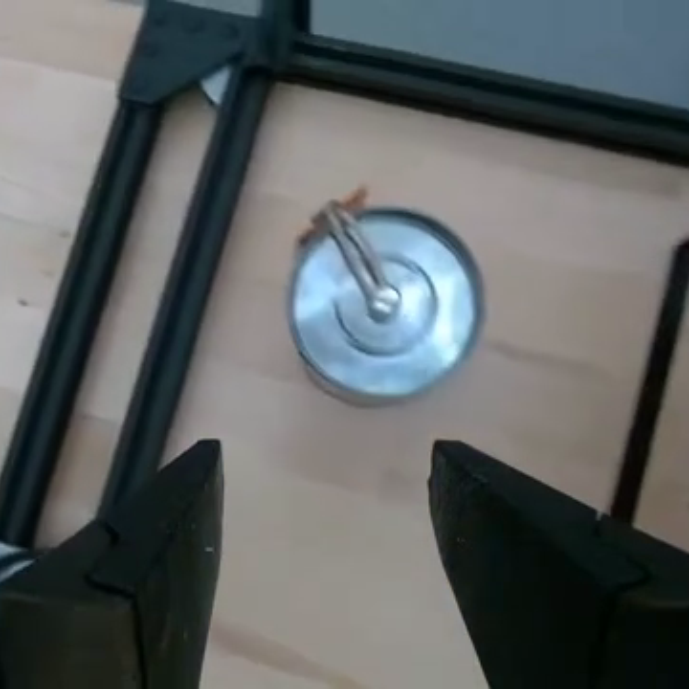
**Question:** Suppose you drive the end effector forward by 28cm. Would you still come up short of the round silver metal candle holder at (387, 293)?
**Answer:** No

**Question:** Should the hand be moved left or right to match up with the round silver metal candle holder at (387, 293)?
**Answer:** Right

